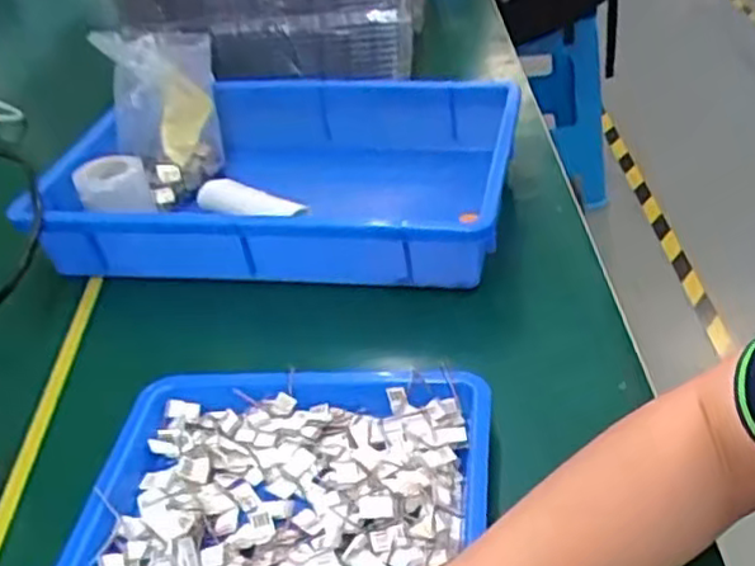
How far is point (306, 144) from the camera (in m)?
0.650
